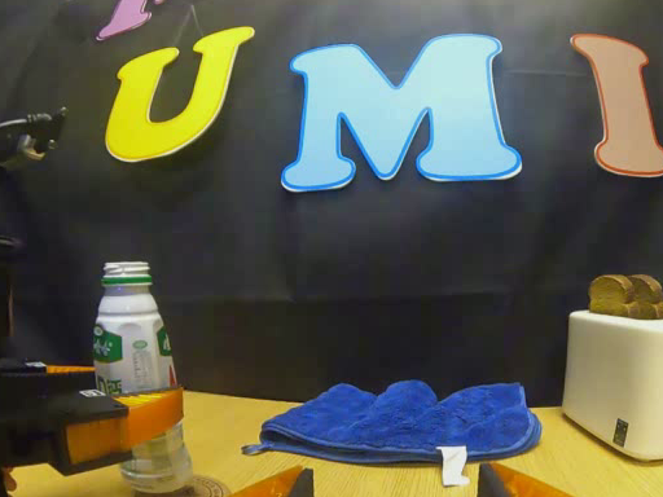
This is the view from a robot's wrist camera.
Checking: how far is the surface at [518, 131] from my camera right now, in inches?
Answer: 21.1
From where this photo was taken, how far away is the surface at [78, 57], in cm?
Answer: 70.5
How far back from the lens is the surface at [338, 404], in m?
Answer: 0.469
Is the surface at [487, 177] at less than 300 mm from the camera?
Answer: no
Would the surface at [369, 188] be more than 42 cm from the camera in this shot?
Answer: yes
